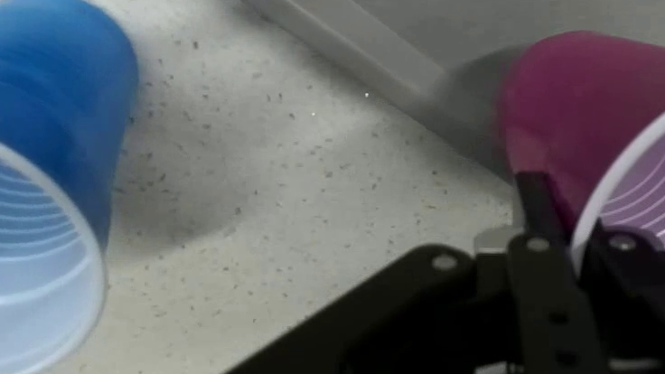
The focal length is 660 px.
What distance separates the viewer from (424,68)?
26.6 centimetres

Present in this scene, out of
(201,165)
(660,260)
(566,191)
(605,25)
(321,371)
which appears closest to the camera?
(321,371)

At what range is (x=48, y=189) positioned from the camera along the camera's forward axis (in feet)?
0.53

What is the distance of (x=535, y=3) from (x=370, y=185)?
11.0cm

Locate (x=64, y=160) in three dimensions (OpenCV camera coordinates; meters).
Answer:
(-0.064, -0.007, 0.172)

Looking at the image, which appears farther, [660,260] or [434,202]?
[434,202]

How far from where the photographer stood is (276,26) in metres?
0.26

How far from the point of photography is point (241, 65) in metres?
0.27

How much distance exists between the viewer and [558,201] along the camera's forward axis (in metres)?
0.14

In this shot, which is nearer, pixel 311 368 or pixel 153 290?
pixel 311 368

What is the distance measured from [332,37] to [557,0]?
0.09 metres

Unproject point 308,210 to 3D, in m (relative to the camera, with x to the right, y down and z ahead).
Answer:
(-0.010, 0.010, 0.313)

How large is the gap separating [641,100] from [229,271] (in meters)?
0.24

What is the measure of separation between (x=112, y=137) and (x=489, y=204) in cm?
17.4

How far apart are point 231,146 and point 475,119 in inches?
4.16

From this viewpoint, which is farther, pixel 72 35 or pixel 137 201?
pixel 137 201

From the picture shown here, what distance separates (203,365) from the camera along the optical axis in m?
0.37

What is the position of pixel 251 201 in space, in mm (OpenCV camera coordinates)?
(-36, 6, 309)

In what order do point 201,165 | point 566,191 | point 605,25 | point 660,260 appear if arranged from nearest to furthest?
1. point 660,260
2. point 566,191
3. point 605,25
4. point 201,165

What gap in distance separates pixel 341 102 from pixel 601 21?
0.11 metres

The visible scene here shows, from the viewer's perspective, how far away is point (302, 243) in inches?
12.73

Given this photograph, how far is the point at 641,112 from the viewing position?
126 mm

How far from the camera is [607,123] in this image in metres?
0.14
